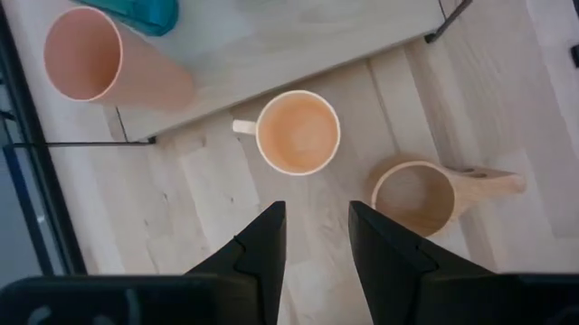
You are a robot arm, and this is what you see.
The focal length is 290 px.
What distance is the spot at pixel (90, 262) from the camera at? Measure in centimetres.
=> 43.8
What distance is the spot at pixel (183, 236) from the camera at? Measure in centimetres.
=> 41.2
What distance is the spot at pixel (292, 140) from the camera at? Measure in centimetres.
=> 34.1
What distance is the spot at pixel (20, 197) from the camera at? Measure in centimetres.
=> 42.9
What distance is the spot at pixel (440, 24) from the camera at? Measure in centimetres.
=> 30.9
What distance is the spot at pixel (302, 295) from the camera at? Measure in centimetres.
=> 38.6
